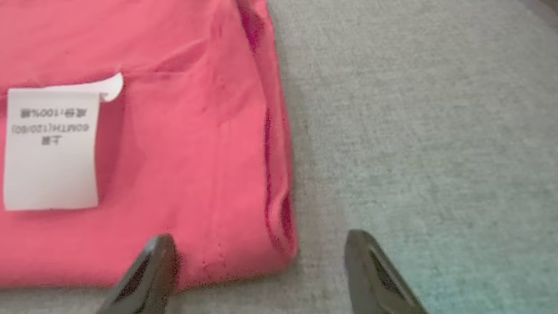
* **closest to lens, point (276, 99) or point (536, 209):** point (536, 209)
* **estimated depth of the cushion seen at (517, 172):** 117 mm
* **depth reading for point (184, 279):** 98 mm
